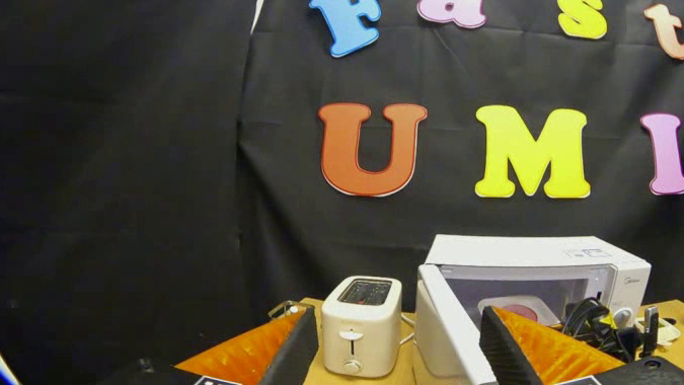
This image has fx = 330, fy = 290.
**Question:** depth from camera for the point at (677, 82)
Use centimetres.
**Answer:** The distance between the lens and the point at (677, 82) is 53.3 centimetres.

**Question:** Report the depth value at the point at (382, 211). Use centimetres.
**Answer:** The estimated depth of the point at (382, 211) from the camera is 85.5 centimetres.

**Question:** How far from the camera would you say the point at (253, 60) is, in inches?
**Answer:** Measured from the camera, the point at (253, 60) is 35.1 inches away.

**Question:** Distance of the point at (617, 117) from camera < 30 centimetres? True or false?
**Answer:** False.

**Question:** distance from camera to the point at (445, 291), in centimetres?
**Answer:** From where the picture was taken, the point at (445, 291) is about 35.8 centimetres away.

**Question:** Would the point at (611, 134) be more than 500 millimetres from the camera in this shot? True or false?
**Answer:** True.

